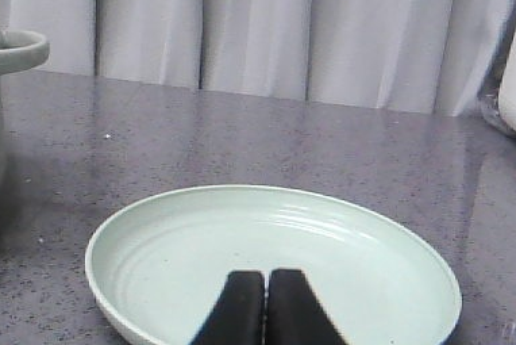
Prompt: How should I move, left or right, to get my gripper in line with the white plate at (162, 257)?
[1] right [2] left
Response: [2]

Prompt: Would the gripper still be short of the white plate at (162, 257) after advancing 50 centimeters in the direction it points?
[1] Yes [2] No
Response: [2]

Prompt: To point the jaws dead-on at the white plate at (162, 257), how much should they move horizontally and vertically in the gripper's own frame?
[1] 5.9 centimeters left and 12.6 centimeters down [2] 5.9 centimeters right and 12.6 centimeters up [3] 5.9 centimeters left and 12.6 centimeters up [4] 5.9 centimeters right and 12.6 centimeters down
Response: [1]

